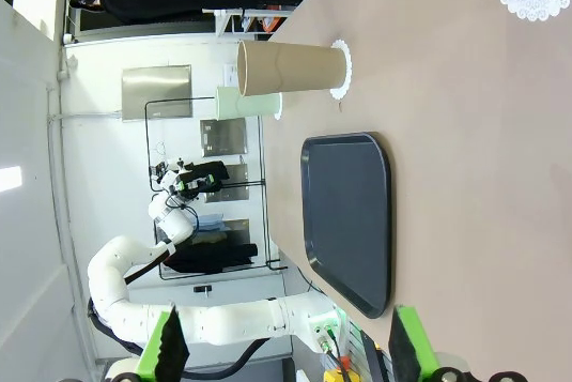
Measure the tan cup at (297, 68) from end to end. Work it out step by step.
Real size ≈ 16.6 cm
Edges: (237, 68), (345, 68)
Size in the image = 345 - 237 = 108 px
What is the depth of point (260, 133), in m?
4.323
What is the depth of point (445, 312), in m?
0.384
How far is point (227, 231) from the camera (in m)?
4.245
